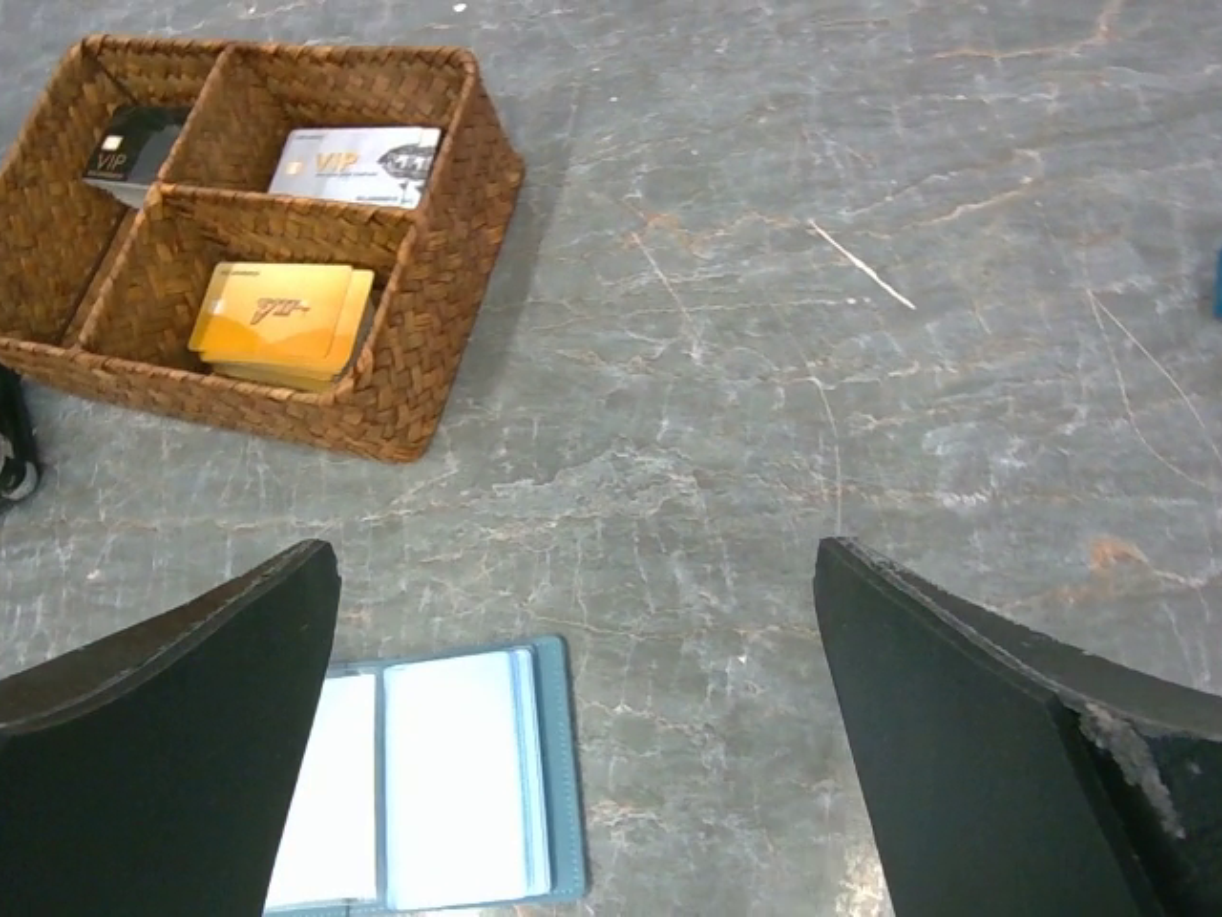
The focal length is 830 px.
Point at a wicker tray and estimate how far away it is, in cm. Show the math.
Position in the image: (65, 295)
Edge pixels: (4, 166), (489, 270)
Size in the image = sqrt((489 - 4)^2 + (270 - 166)^2) = 496 px
Actual size: about 27.4 cm
Distance from the camera = focal length * actual size / size in the image = 830 * 27.4 / 496 = 45.9 cm
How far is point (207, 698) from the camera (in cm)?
9.9
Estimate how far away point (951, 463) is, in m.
0.35
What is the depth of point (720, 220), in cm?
42.0
